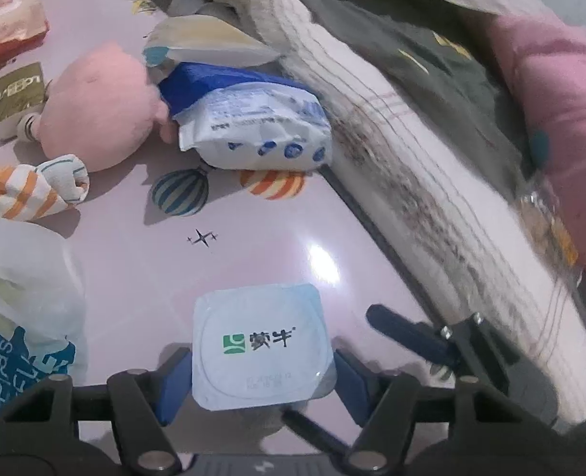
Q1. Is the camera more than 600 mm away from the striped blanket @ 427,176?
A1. No.

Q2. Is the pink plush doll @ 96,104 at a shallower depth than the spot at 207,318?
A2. No.

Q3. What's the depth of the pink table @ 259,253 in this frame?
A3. About 23 cm.

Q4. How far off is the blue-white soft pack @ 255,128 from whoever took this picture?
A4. About 21 cm.

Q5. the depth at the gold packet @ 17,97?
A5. About 22 cm.

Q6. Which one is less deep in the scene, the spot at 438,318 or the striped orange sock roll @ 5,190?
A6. The striped orange sock roll @ 5,190.

